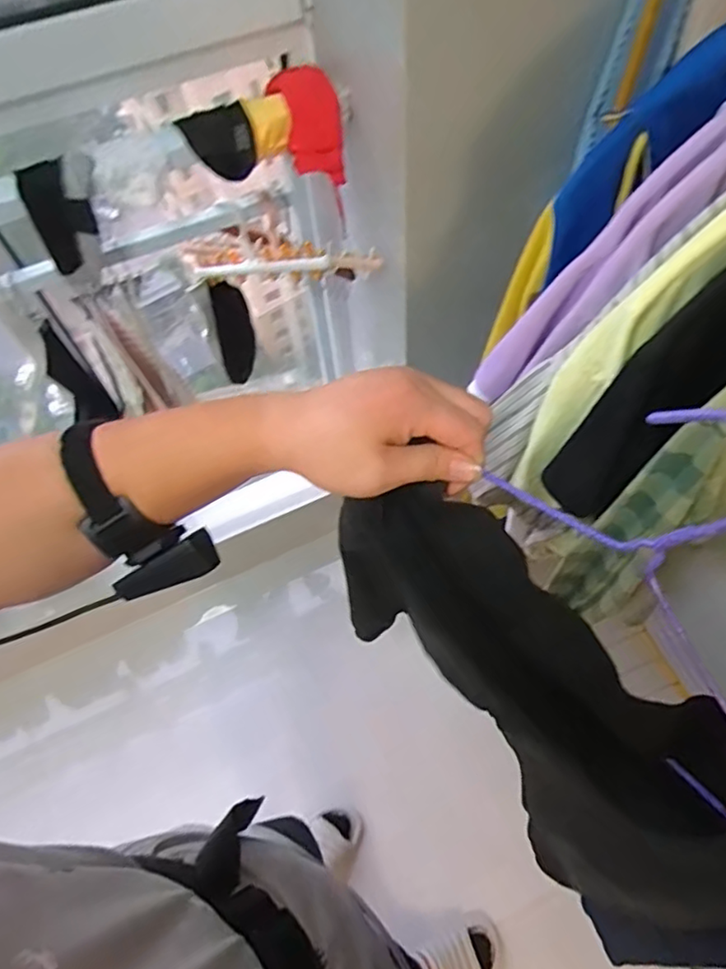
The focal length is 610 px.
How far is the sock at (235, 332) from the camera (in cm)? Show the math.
Opposite edges: (220, 280), (246, 383)
True span ≈ 21.4 cm
Span in the image = sqrt((246 - 220)^2 + (383 - 280)^2) = 106 px
Distance = focal length * true span / span in the image = 610 * 21.4 / 106 = 123.2 cm
